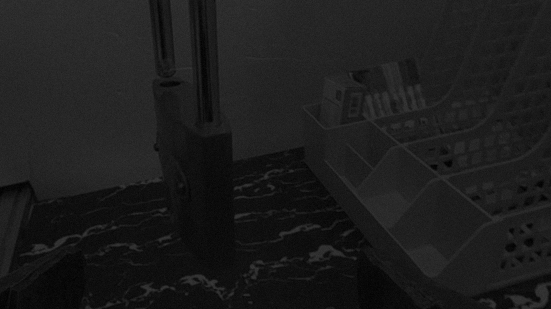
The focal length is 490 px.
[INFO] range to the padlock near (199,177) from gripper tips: 2.8 centimeters
